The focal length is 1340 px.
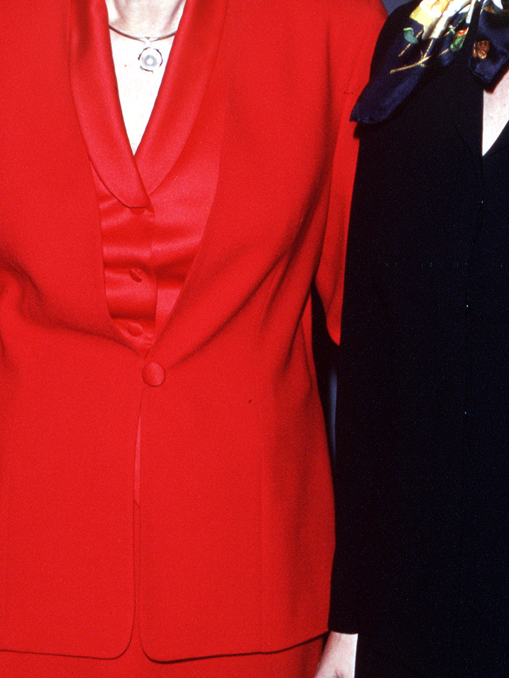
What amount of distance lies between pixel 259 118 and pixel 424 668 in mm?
678

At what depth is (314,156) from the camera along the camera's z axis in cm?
166

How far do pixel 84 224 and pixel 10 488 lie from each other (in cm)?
33

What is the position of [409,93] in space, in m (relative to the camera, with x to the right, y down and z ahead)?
(0.18, -0.28, 1.51)

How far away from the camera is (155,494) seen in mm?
1601

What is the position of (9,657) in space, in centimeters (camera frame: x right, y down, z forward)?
(-30, 39, 167)

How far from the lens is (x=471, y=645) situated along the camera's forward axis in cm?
142

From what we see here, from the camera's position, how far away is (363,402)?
1.58m

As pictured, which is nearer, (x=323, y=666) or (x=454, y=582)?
(x=454, y=582)

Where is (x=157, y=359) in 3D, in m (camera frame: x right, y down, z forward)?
(-0.11, 0.02, 1.59)

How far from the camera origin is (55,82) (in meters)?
1.64

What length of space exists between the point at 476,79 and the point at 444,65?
0.05m

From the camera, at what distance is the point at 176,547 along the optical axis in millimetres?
1606

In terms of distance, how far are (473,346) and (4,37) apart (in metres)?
0.71

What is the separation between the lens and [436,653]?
4.76 feet

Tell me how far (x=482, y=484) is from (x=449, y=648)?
186 millimetres

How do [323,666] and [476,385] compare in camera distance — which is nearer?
[476,385]

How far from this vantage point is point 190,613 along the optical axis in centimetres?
162

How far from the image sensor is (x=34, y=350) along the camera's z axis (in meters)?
1.63

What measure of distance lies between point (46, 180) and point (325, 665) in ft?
2.25
